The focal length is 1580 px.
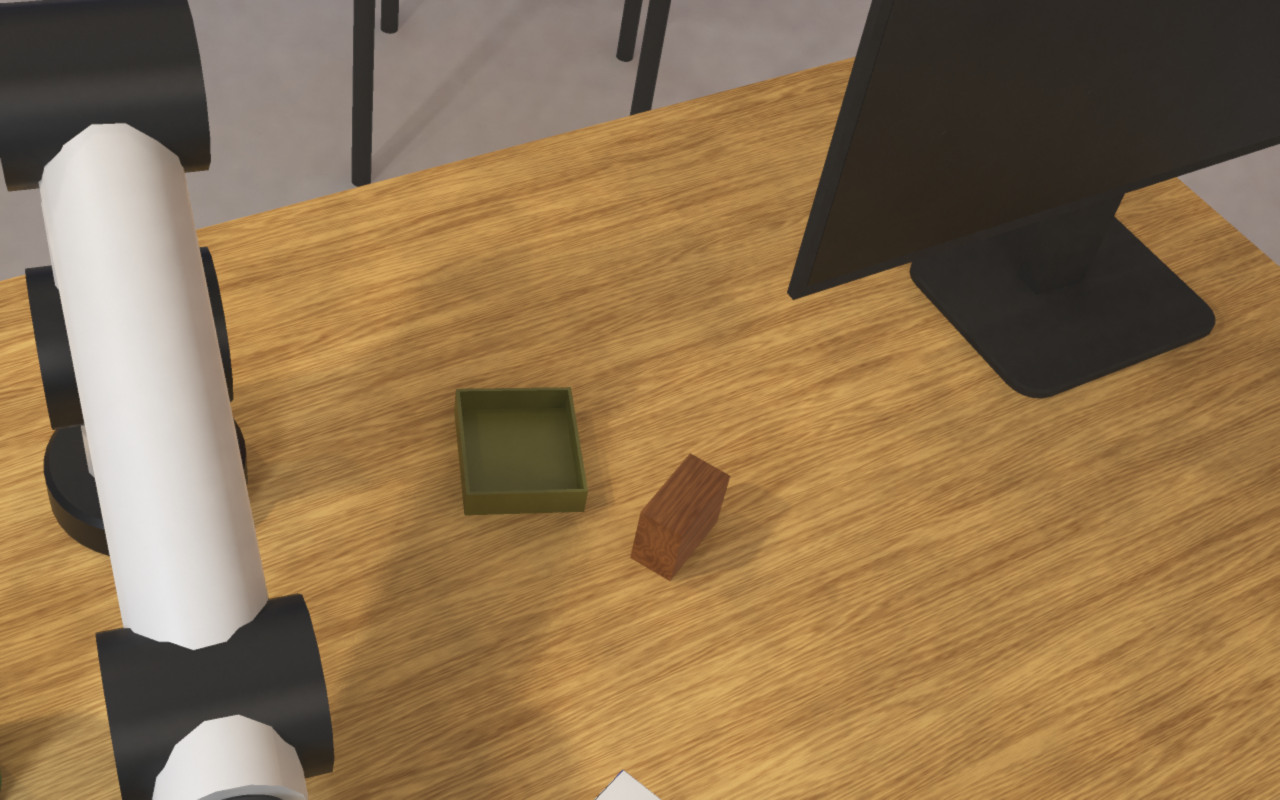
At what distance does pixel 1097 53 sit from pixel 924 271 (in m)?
0.269

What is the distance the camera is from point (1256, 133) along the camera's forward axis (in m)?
1.273

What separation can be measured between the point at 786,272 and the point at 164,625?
0.647m

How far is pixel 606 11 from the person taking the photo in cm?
265.2

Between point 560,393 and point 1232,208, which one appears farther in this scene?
point 1232,208

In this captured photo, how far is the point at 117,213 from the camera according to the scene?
0.805 m

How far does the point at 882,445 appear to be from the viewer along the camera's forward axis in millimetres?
1170

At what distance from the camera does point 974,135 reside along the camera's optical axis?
1.065 m

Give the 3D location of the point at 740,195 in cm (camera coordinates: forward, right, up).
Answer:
(134.3, 8.5, 17.3)

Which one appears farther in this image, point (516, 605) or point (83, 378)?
point (516, 605)

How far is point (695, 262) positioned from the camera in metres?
1.277

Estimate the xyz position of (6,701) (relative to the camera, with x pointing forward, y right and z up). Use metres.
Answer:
(0.930, -0.372, -0.177)

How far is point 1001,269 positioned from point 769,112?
265mm

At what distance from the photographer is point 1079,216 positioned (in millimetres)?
1240

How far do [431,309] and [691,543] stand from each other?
0.289 m

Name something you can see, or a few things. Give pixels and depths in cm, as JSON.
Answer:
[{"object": "tray", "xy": [519, 451], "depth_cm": 111.2}, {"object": "block", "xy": [679, 516], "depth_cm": 103.2}]

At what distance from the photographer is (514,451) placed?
1.111 metres

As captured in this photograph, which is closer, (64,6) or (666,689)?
(64,6)
